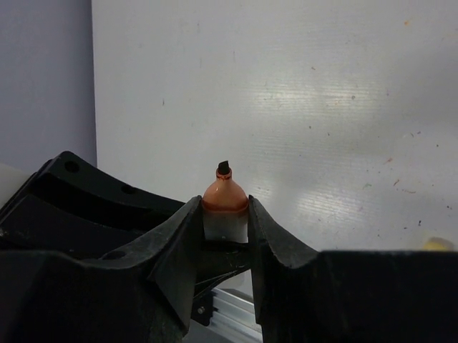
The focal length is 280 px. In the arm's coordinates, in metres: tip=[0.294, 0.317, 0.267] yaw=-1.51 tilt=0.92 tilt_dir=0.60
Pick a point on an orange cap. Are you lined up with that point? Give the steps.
Orange cap: pixel (225, 196)
Where the gripper would land, going straight down: (224, 204)
Error right in the picture ≈ 0.009 m
Error up in the picture ≈ 0.008 m
Picture right, in the arm's axes = (cos(yaw), sin(yaw)) = (cos(-1.51), sin(-1.51)) = (0.061, -0.998)
Picture up, in the arm's axes = (-sin(yaw), cos(yaw)) = (0.998, 0.061)
Move = error right * picture right + error up * picture up = 0.009 * (0.061, -0.998) + 0.008 * (0.998, 0.061) = (0.009, -0.008) m
New position = tip + move = (0.294, 0.317) + (0.009, -0.008) = (0.303, 0.309) m
Distance to move = sqrt(0.009^2 + (-0.008)^2) = 0.012 m
Lined up (within 0.02 m)? 0.012 < 0.02, so yes
